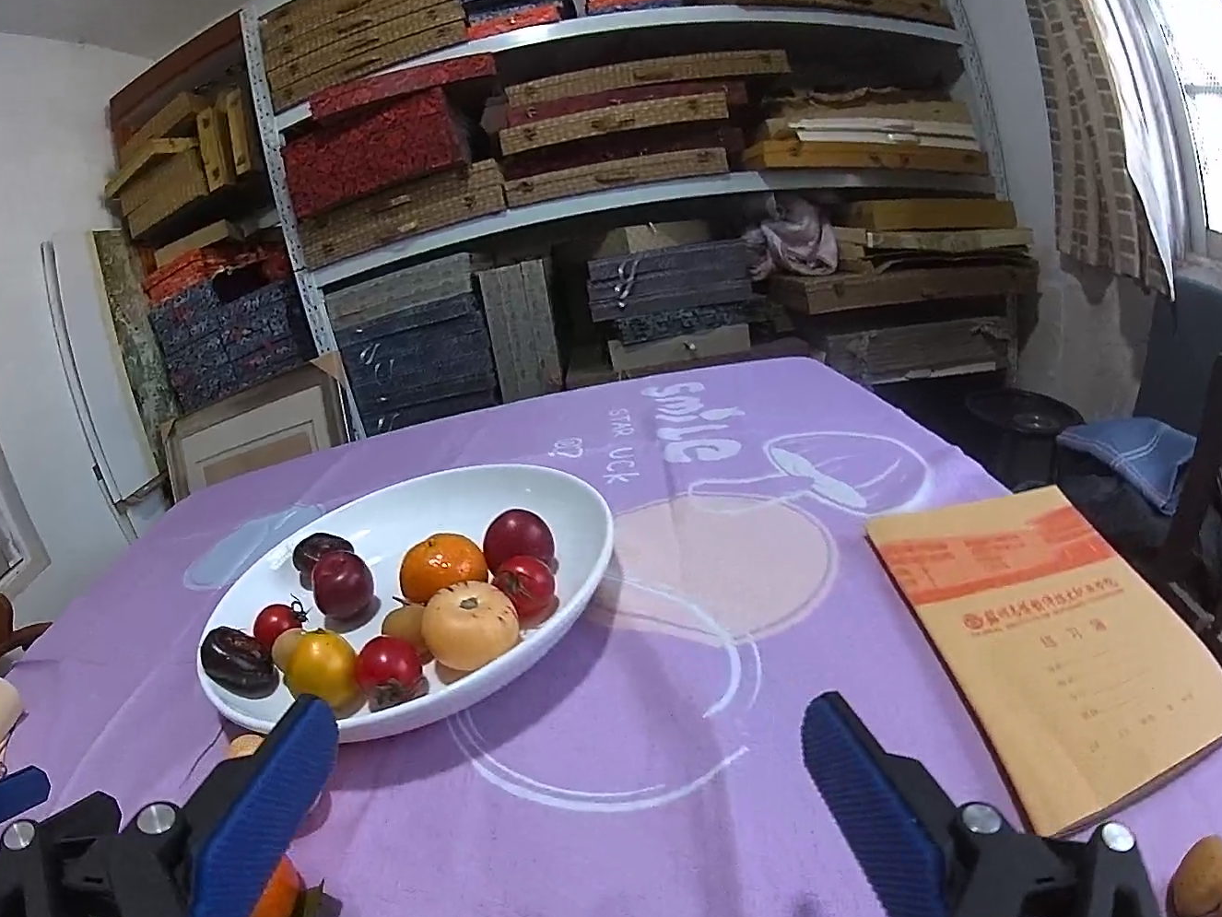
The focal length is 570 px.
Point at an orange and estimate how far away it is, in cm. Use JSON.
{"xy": [446, 560], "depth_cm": 28.8}
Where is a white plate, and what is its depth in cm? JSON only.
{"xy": [384, 523], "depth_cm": 40.9}
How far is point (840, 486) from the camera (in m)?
0.36
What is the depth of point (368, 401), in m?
1.41
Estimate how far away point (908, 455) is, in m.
0.38
